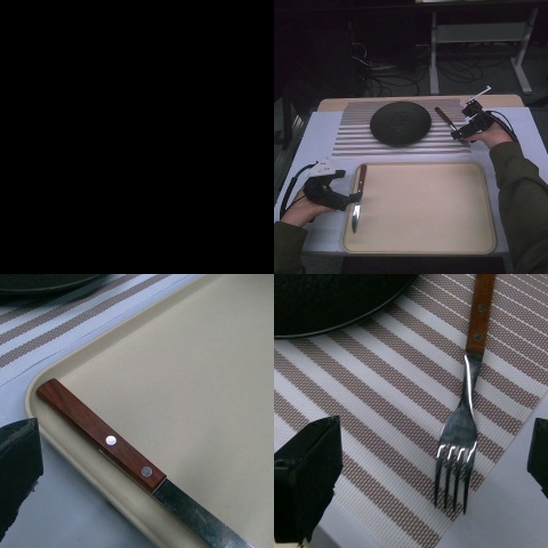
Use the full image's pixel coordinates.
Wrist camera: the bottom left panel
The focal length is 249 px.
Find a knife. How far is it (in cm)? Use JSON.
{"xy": [127, 457], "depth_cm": 14.2}
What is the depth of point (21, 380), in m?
0.18
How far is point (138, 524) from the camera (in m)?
0.12
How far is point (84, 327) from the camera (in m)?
0.22
